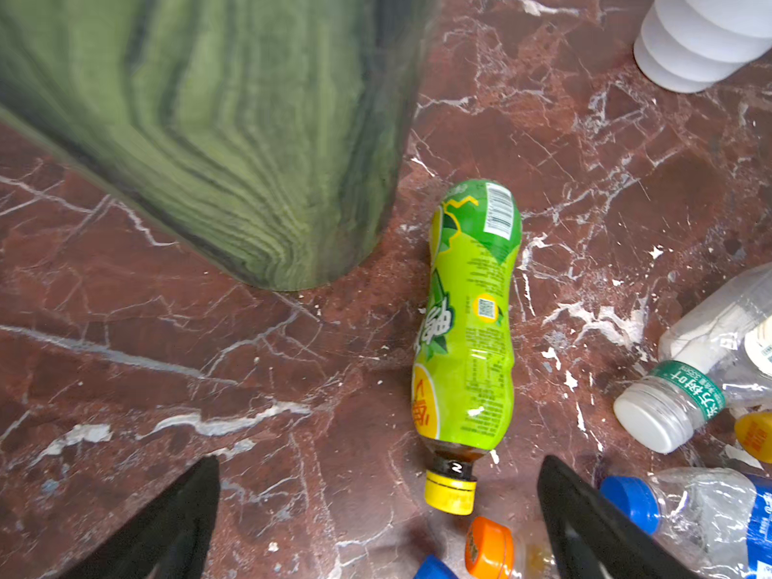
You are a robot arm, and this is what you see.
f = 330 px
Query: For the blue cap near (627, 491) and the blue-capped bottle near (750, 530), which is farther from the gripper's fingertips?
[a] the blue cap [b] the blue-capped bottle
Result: [b] the blue-capped bottle
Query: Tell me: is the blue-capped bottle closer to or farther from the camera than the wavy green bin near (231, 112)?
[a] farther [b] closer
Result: [a] farther
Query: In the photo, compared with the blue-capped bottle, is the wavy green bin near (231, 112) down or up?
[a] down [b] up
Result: [b] up
